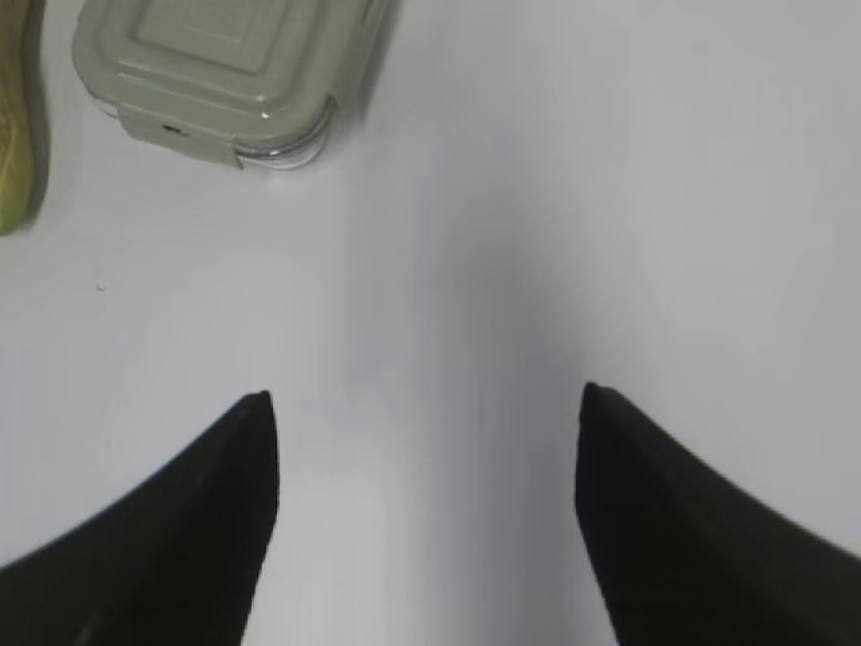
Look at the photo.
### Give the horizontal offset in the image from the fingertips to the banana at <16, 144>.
17.3 centimeters left

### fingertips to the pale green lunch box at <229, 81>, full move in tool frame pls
7.4 centimeters left, 4.3 centimeters up, 17.4 centimeters forward

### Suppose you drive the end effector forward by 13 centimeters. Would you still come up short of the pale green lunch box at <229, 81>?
yes

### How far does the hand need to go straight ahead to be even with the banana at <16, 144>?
about 19.3 centimeters

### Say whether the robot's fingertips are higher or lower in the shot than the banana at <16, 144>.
lower

